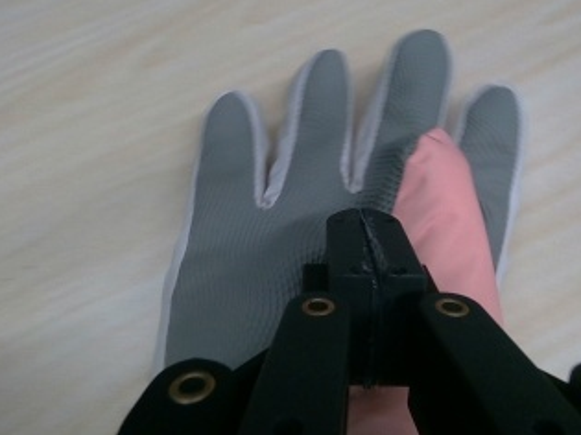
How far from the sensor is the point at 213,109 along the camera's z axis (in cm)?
16.4

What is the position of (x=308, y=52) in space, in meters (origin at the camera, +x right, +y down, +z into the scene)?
(0.008, -0.073, 0.175)

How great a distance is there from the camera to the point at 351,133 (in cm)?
15.9

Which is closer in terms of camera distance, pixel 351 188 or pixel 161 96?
pixel 351 188

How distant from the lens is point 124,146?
0.543 feet

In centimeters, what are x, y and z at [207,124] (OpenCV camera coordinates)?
(-3.2, -3.7, 16.1)

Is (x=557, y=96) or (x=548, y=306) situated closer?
(x=548, y=306)

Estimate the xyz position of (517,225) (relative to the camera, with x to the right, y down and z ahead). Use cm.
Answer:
(8.5, 0.3, 14.2)

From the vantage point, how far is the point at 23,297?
0.147 m

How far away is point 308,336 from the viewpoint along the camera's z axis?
0.064m

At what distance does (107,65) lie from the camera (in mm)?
180

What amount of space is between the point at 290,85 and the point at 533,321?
5.12 inches

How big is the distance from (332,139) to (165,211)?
0.226ft

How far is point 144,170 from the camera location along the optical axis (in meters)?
0.161

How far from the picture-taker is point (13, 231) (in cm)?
15.6

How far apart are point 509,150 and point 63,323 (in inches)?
6.80

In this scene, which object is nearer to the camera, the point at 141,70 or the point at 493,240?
the point at 493,240

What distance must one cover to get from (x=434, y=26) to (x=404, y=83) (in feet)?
0.161

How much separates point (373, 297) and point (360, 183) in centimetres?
6.9

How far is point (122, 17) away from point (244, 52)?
6.1 cm

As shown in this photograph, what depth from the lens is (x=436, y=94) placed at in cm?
14.8

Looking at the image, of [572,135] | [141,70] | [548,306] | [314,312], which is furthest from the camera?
[141,70]

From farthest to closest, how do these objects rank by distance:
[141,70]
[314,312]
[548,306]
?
1. [141,70]
2. [548,306]
3. [314,312]
